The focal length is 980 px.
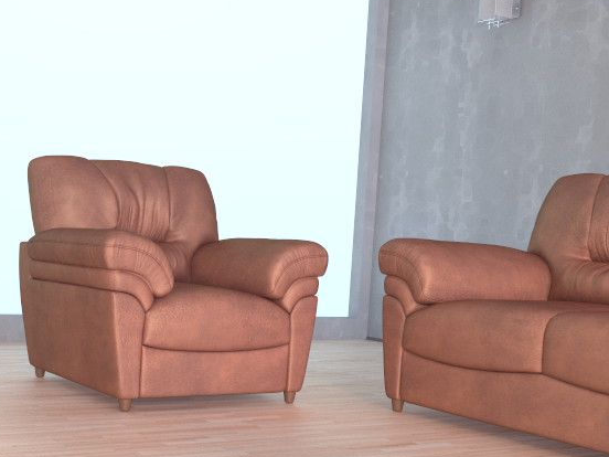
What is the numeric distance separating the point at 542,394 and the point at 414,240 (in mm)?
843

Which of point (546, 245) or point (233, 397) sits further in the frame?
point (546, 245)

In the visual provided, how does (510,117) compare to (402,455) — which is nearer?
(402,455)

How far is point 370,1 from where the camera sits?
6.56 meters

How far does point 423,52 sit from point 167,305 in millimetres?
3418

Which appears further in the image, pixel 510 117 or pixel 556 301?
pixel 510 117

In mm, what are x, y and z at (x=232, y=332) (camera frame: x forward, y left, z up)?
(3492, 259, -374)

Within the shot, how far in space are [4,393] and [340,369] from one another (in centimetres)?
188

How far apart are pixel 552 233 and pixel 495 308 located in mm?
825

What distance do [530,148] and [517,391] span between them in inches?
101

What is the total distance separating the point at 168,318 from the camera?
10.9ft

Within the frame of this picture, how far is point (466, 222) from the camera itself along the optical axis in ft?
19.2

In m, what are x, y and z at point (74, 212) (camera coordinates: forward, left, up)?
(3.82, 0.91, 0.07)

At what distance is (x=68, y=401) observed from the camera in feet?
11.2

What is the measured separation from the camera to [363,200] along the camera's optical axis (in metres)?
6.49

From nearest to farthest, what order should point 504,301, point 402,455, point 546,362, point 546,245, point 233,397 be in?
point 402,455 → point 546,362 → point 504,301 → point 233,397 → point 546,245

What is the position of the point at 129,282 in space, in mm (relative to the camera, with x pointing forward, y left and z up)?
(3260, 589, -179)

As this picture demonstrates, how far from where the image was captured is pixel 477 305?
341 cm

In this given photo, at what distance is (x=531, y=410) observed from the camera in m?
3.16

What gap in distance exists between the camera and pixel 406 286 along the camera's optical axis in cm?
368

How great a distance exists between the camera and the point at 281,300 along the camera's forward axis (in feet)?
12.0

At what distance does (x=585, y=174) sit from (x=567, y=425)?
138 centimetres

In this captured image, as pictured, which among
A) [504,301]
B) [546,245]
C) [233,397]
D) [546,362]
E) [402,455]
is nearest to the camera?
[402,455]
